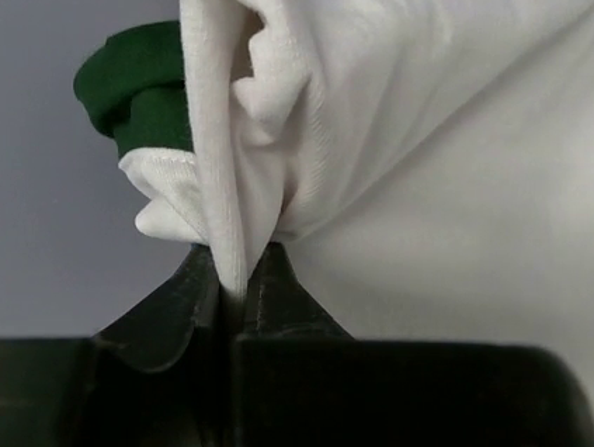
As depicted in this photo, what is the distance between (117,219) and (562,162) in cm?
29.2

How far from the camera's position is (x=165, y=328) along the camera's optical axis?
8.5cm

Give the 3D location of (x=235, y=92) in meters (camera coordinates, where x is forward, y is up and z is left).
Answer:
(0.117, 0.028, 0.013)

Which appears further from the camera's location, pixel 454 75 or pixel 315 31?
pixel 454 75

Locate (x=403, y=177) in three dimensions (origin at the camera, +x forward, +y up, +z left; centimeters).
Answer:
(17.1, 1.4, -3.3)

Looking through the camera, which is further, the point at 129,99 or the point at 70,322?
the point at 70,322

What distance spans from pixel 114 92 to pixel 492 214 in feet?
0.433

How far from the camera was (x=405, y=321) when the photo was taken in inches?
7.72

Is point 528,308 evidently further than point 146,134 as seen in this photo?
Yes

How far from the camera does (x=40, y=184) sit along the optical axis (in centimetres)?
33.9

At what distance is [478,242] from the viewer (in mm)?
195

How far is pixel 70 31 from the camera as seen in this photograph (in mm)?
353

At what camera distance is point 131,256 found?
0.400m

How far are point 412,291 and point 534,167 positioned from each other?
0.203 feet

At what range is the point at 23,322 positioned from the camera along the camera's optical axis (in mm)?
334

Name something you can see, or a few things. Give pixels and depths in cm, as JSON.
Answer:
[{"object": "dark green sleeve", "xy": [138, 96], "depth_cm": 12.8}]

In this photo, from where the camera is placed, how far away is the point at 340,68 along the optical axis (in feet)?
0.411

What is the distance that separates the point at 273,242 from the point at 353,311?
0.057 m
